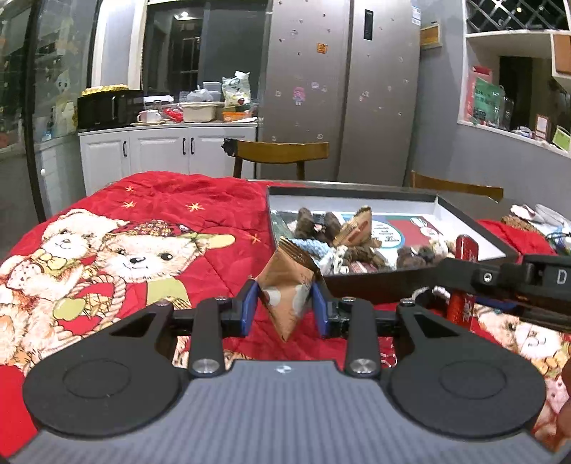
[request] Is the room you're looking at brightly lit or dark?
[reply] Brightly lit
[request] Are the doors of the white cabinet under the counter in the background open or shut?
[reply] Shut
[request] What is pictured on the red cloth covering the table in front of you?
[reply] It has cartoon bears printed on it, along with leaves and stars.
[request] distance camera the black shallow box at <393, 286>
I need it in meters.
[reply] Maybe 0.23 metres.
[request] From this vantage point, how far off is the surface at <306, 8>, in meters?
[reply] Roughly 1.10 metres from the viewpoint.
[request] Depth of the surface at <438, 133> minus depth of the red bear blanket at <150, 214>, in meters?
[reply] About 0.97 metres further away.
[request] What's the distance to the tin at <464, 249> from the camera position, in meters?
[reply] It's about 0.15 metres away.
